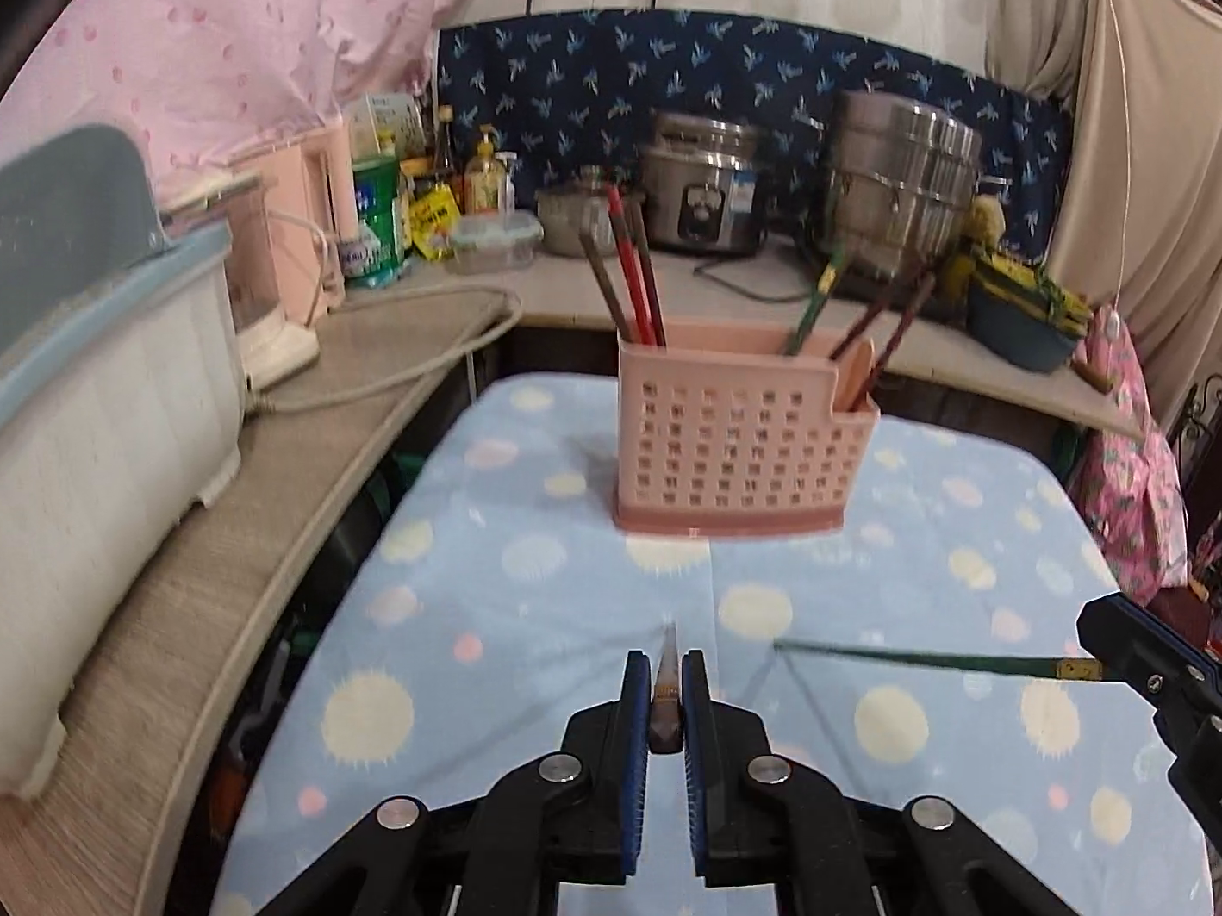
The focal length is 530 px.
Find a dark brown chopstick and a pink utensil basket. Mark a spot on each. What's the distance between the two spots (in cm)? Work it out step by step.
Dark brown chopstick: at (637, 222), depth ~ 31.5 cm
Pink utensil basket: at (732, 436), depth ~ 34.9 cm
Difference in the image plane ~ 15.8 cm
Depth difference = 34.9 - 31.5 = 3.4 cm
Total distance = sqrt(difference in the image plane**2 + depth difference**2) = sqrt(15.8**2 + 3.4**2) = 16.2 cm
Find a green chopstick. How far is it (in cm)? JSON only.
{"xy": [1073, 669], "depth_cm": 13.4}
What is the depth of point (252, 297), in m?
0.437
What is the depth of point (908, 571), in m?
0.390
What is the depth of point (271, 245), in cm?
39.7
